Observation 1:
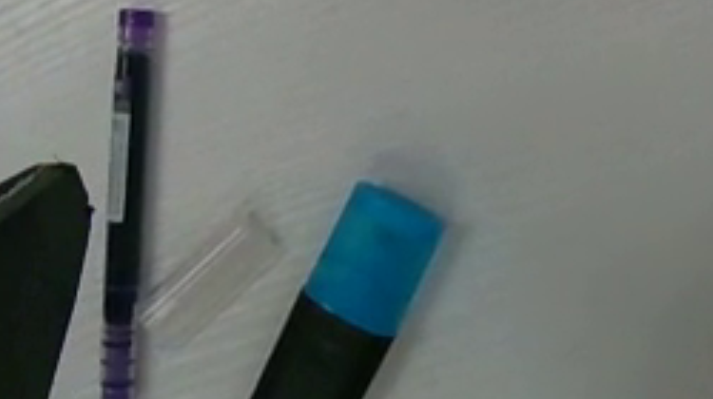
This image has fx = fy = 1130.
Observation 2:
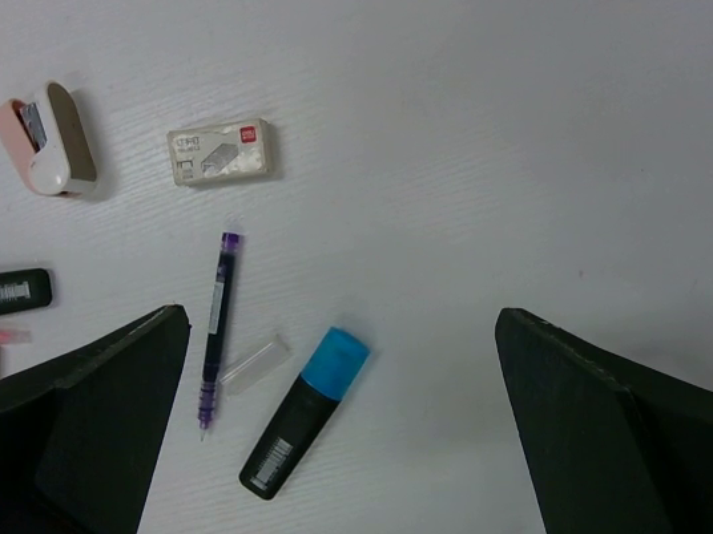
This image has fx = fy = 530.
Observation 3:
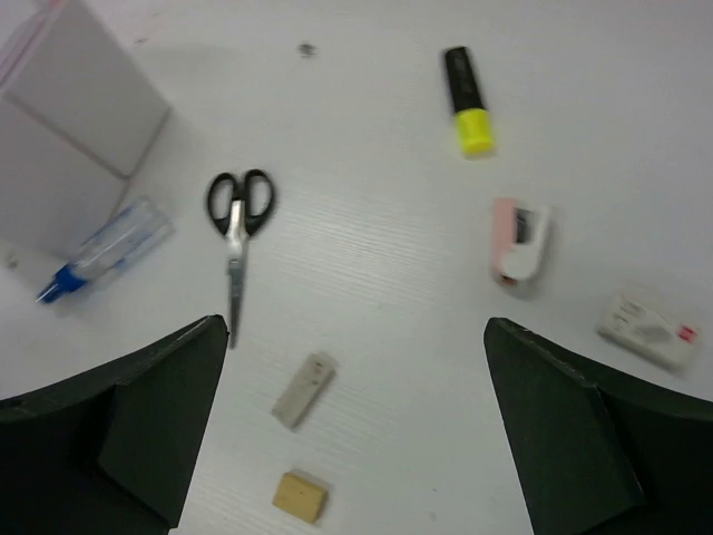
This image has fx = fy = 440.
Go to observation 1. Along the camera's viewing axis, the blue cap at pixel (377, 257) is 284 mm out.
